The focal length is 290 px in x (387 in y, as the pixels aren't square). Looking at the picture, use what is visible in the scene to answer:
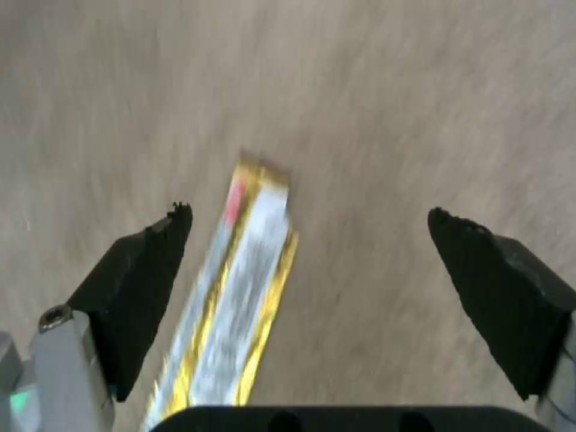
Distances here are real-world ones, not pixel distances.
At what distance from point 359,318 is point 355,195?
84mm

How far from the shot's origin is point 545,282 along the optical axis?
7.6cm

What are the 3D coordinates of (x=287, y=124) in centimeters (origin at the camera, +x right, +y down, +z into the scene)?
(-0.1, -6.8, 28.8)

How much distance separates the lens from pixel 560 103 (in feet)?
0.971

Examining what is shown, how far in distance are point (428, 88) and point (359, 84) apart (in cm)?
7.1

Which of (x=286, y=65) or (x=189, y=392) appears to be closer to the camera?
(x=189, y=392)

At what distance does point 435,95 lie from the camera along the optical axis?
296 mm

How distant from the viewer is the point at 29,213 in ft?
0.890

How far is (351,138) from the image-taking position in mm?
286

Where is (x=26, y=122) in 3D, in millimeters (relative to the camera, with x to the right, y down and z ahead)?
(-260, -70, 288)

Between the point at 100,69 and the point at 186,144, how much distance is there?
113mm

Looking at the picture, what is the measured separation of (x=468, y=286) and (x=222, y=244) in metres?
0.200

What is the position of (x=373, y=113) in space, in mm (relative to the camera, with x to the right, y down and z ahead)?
(84, -77, 291)

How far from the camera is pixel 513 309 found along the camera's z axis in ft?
0.268

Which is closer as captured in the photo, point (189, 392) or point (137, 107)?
point (189, 392)

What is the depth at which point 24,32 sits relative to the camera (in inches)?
11.98

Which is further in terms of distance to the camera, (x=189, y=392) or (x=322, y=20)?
(x=322, y=20)

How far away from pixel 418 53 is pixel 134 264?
31.8 cm

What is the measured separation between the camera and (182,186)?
0.276m

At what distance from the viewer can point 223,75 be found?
0.298 meters

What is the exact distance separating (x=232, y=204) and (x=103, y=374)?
20.0 cm
